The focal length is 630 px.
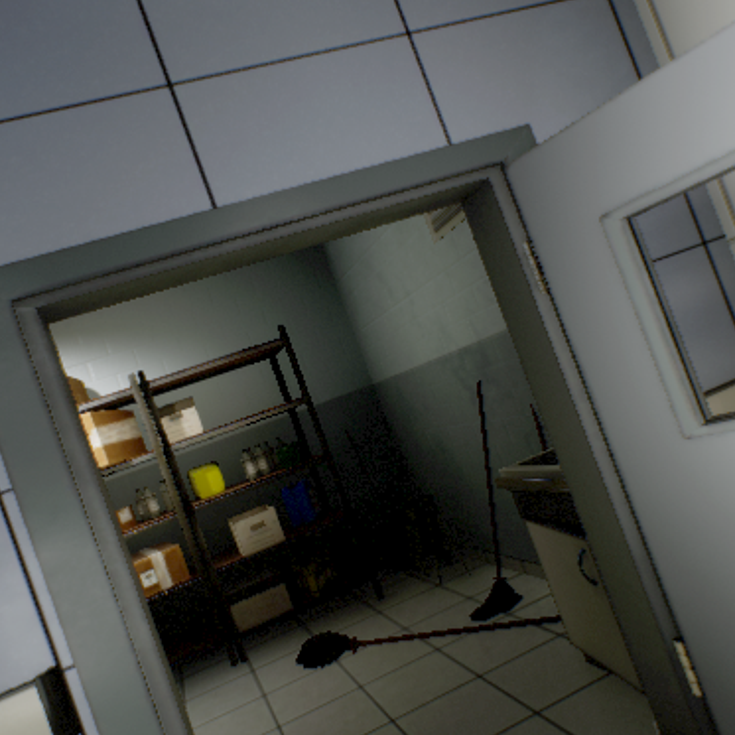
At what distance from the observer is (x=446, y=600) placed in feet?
14.4

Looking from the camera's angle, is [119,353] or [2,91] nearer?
[2,91]

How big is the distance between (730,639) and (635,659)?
17.1 inches

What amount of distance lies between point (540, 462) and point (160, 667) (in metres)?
2.01

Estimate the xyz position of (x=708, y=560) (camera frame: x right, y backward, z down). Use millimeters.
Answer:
(970, -1909, 565)

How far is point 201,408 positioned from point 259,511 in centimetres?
105

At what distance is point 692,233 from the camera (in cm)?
241

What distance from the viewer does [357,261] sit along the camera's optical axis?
17.6ft

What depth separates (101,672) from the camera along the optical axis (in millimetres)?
1527

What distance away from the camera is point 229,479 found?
5358 millimetres

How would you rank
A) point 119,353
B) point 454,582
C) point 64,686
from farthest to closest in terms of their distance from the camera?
1. point 119,353
2. point 454,582
3. point 64,686

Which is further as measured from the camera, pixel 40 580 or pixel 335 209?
pixel 335 209

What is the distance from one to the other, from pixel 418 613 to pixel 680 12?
357cm

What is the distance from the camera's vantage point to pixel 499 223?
2.19m

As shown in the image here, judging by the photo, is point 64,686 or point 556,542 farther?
point 556,542

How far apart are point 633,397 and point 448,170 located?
90cm

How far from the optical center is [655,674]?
2.19m

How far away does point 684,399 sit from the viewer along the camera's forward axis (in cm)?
185

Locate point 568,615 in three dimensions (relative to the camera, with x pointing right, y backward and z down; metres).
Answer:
(0.89, -2.92, 1.14)

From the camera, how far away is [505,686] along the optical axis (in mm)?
3012

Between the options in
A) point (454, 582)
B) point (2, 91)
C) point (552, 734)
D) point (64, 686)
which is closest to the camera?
point (64, 686)

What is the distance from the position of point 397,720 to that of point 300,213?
2458mm

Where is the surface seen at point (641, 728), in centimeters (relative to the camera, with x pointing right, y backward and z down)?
(102, -242, 136)
